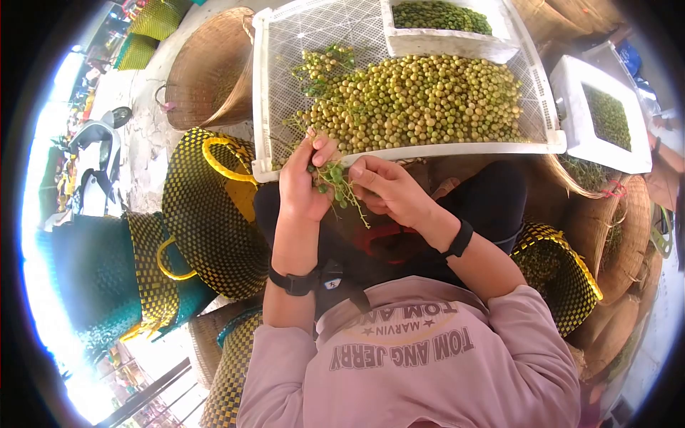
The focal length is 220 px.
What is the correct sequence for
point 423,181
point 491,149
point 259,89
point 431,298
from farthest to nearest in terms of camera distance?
point 423,181, point 259,89, point 491,149, point 431,298

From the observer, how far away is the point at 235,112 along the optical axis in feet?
2.288

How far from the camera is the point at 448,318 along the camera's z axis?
0.228m

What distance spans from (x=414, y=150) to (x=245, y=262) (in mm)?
916

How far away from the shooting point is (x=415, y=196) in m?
0.267

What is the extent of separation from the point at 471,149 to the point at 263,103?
541 mm

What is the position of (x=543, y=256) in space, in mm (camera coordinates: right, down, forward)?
(919, 171, 808)

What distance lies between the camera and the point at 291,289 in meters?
0.302

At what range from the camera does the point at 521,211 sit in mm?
423

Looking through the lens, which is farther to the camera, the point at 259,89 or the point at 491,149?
the point at 259,89

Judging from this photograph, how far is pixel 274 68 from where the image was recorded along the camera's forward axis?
48.9 centimetres

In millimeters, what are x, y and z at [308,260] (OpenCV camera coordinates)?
(-73, 54, 305)

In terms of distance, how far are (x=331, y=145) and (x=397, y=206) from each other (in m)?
0.115

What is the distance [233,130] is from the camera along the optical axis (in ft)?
3.464

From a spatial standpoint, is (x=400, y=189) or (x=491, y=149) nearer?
(x=400, y=189)

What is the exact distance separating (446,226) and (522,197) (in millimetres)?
325

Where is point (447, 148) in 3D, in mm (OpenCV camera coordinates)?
(190, -160, 430)

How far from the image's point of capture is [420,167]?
2.769ft

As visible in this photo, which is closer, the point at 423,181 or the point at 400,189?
the point at 400,189

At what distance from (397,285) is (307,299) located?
0.513ft

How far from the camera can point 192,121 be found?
747 mm

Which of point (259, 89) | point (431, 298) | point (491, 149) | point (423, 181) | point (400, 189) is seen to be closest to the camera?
point (400, 189)

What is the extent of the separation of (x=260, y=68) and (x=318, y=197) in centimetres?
51.8
